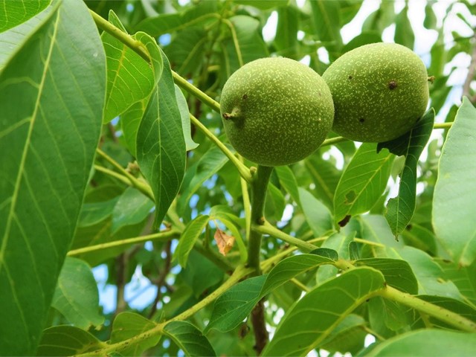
<question>Let's figure out how wide the green walnut fruit at (x=277, y=111) is. (in centimetres) Return JSON.</question>
<answer>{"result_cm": 4.6}</answer>
<question>How far does the pair of walnuts at (x=323, y=103) extend at its longest, in centimetres? Return JSON.</question>
<answer>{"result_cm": 8.6}</answer>
<question>Find the depth of the pair of walnuts at (x=323, y=103). (in centimetres) Return JSON.</question>
<answer>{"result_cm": 33.1}</answer>
